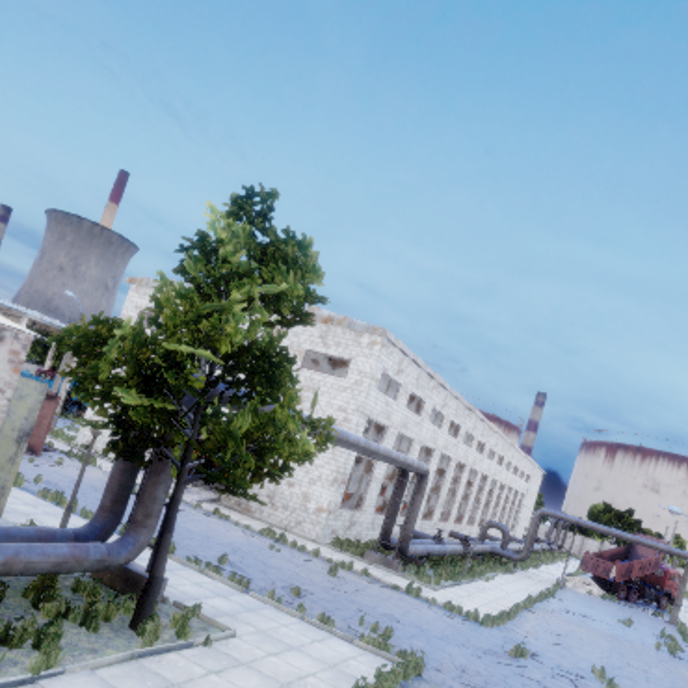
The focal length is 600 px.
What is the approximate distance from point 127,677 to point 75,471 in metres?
21.4

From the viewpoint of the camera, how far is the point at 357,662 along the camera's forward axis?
13132 millimetres

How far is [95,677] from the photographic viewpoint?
900 cm

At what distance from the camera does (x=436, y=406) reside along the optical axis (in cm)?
3978

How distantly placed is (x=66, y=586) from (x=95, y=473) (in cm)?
1833

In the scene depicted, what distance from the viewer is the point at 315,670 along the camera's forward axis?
11.9 m

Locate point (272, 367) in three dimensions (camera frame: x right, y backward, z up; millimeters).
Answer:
(-1465, -12610, -575)

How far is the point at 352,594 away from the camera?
19968 mm

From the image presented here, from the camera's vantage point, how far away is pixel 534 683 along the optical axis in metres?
15.5

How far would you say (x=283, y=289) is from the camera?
39.9 feet

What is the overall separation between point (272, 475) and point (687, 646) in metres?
31.9

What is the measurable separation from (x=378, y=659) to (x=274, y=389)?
24.0 ft

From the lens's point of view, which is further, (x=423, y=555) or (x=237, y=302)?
(x=423, y=555)

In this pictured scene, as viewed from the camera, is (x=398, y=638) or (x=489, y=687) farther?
(x=398, y=638)

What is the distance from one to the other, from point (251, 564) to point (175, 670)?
10.1 meters

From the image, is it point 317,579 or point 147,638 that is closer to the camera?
point 147,638

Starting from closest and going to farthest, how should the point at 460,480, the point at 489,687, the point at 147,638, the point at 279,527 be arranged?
the point at 147,638, the point at 489,687, the point at 279,527, the point at 460,480

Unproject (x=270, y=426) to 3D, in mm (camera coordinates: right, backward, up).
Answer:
(-1393, -11486, -1670)

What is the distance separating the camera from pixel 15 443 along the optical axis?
16596 mm

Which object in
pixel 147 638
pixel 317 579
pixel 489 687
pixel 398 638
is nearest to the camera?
pixel 147 638

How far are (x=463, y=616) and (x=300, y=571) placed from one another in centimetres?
662

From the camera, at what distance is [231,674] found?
418 inches

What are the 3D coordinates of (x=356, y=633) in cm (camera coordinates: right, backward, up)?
(34, -1541, -798)
